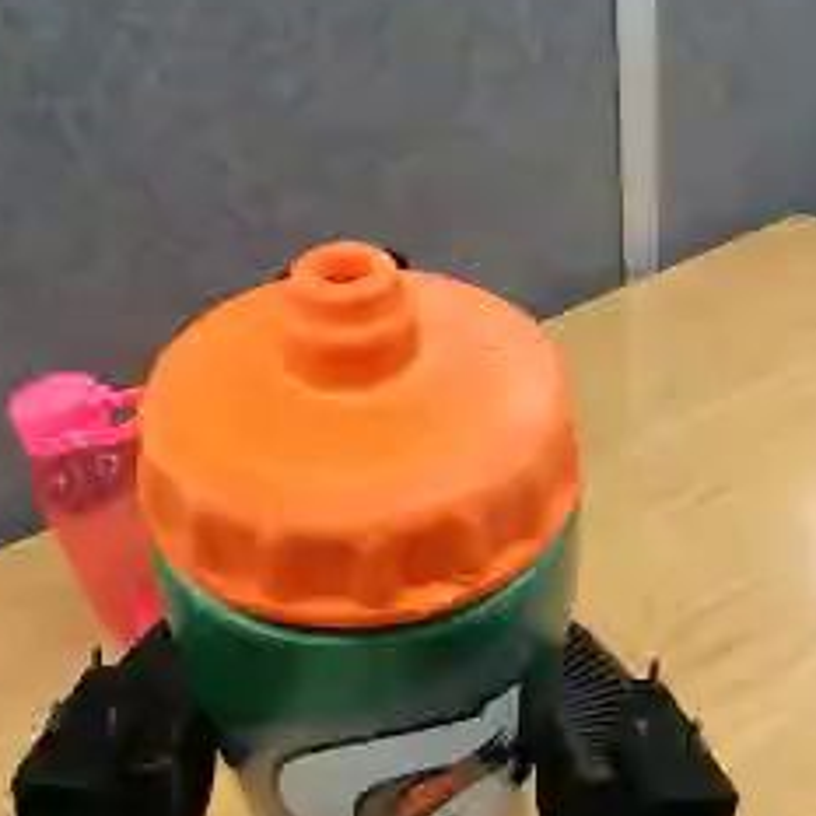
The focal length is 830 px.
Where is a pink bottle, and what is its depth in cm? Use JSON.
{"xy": [71, 422], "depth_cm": 44.6}
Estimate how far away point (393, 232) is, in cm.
69.4
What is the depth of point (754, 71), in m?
0.765
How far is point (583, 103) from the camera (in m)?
0.709
